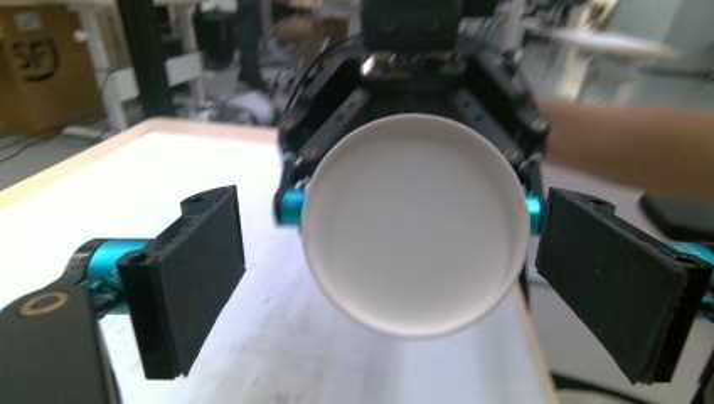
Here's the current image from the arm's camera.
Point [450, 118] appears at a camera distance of 165 millimetres.
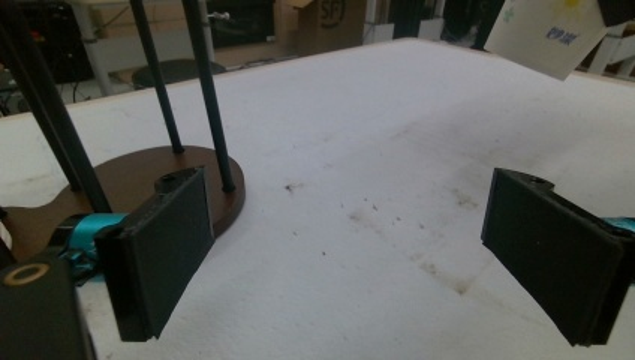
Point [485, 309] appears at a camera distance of 146 millimetres.
